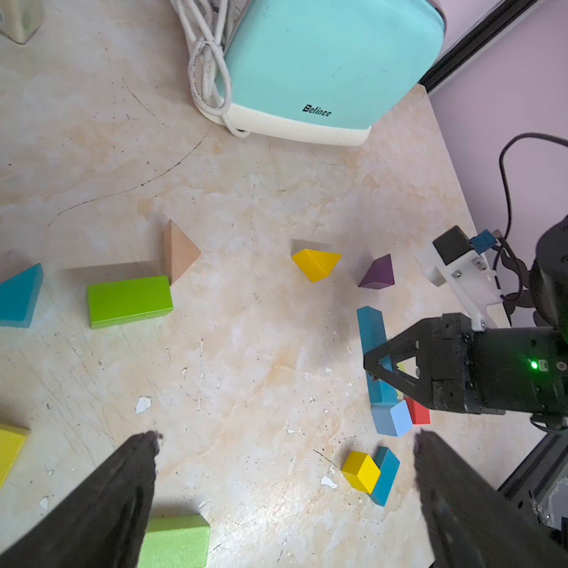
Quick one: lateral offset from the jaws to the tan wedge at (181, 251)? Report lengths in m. 0.087 metres to the left
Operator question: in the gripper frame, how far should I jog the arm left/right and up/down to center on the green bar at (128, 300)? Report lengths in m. 0.118 metres to the left; 0.043 metres down
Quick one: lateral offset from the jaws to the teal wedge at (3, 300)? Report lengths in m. 0.183 metres to the left
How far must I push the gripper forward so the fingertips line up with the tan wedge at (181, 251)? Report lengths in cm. ~19.9 centimetres
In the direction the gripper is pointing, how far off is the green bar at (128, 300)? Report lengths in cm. ~15.1 centimetres
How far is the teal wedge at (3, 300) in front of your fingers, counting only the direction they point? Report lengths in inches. ~4.6 inches
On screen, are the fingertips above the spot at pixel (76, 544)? yes
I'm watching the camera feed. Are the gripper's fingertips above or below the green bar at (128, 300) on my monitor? below
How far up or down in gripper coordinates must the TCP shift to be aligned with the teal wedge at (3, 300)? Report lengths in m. 0.022 metres down
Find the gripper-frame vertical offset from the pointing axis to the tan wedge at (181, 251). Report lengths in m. 0.024 metres down
